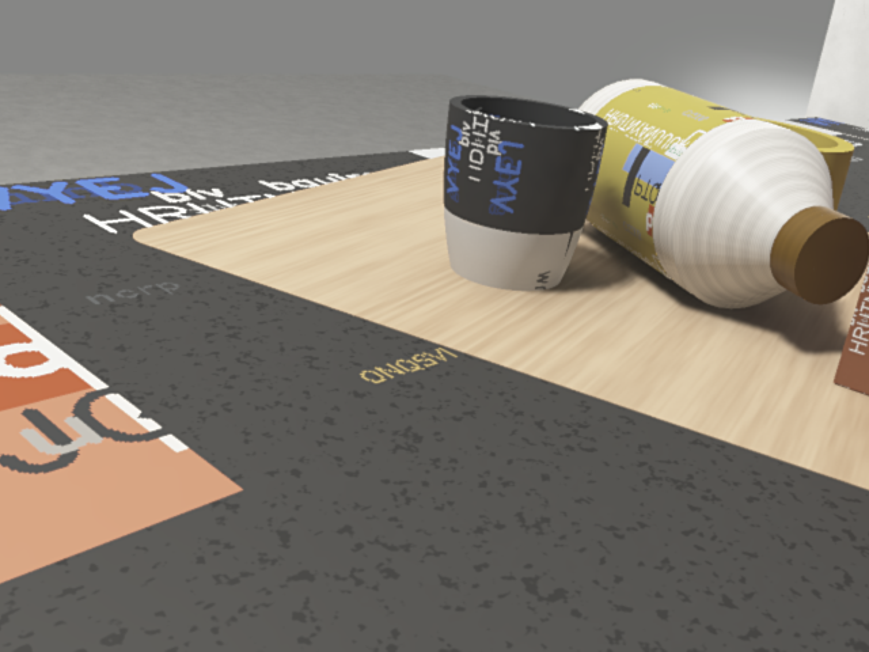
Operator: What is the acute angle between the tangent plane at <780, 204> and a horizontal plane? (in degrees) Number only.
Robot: 51
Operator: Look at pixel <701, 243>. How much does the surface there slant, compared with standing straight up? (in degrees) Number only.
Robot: 10
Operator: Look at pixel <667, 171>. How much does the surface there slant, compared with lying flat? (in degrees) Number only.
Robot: 67
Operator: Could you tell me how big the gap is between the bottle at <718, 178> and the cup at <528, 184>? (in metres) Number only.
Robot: 0.015
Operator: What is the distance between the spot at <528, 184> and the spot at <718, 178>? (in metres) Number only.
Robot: 0.065
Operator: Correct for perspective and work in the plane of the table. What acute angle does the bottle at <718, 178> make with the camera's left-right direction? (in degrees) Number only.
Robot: 73
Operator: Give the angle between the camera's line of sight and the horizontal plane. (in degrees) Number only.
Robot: 23
